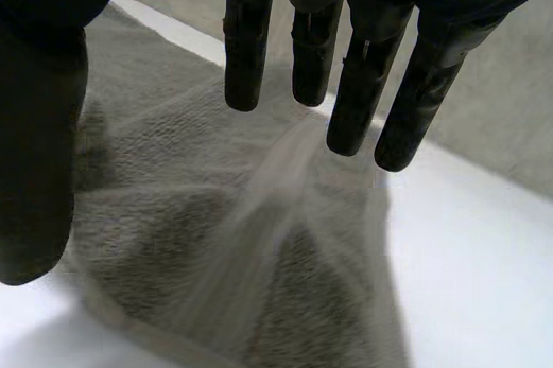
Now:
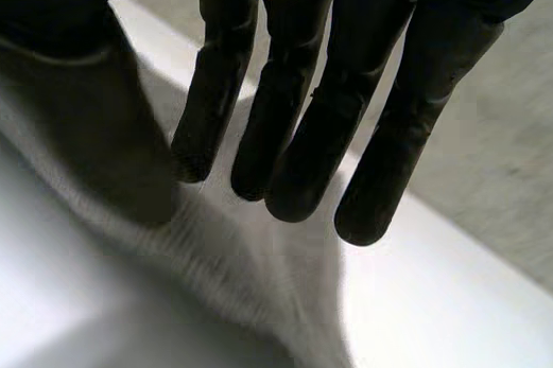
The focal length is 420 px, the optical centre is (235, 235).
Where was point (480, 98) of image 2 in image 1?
[522, 38]
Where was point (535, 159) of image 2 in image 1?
out of view
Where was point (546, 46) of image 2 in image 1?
out of view
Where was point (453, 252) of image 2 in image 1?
[519, 209]
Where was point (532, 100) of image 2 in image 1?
out of view
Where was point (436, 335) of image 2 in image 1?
[529, 299]
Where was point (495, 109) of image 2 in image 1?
[541, 48]
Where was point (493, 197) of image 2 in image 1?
[550, 145]
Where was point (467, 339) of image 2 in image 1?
out of view
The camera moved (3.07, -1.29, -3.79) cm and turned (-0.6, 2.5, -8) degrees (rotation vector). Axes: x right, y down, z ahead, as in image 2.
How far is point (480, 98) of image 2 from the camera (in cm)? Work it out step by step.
Match in image 1: (522, 38)
Lens distortion: small
Without the rotation = (522, 38) rotated by (0.6, -2.5, 8) degrees = (521, 78)
Disparity in x = 521 − 480 = 41 px
Pixels from centre = 521 − 235 = 286 px
Depth = (focal length × move right − pixels from centre × move ahead) / disparity = (420 × 3.07 − 286 × (-3.79)) / 41 = (1289.4 − (-1083.94)) / 41 = 2373.34 / 41 = 57.9 cm
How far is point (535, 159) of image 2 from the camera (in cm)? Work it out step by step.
Match in image 1: out of view, so can't triangulate
Estimated depth ≈ 56.6 cm
